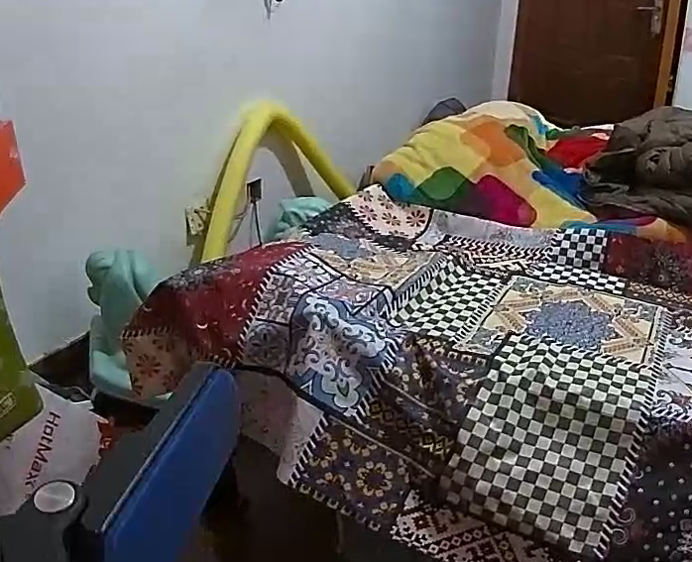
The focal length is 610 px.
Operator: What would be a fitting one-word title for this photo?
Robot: Bedroom
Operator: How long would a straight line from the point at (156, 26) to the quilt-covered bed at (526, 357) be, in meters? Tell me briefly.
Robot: Looks like 1.13 metres.
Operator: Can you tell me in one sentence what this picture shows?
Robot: A room with a patchwork-patterned cover spread out in front, colorful bedding behind it, a yellow foam-like tube against a pale wall, and a brown door at the back.
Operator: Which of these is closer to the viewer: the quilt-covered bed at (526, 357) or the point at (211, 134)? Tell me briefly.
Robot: The quilt-covered bed at (526, 357).
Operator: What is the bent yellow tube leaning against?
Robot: The yellow tube is leaning against the pale wall.
